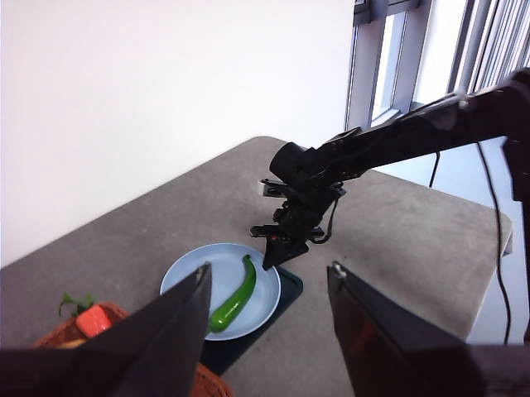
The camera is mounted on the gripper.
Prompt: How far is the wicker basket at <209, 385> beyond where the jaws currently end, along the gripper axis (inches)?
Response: ~10.3 inches.

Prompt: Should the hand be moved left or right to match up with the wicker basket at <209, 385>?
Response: Left.

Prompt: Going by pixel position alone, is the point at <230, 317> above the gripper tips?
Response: No.

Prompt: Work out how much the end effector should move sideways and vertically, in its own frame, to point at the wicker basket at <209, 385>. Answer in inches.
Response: Left: 3.2 inches, down: 13.0 inches.

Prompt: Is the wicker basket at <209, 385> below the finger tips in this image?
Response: Yes.

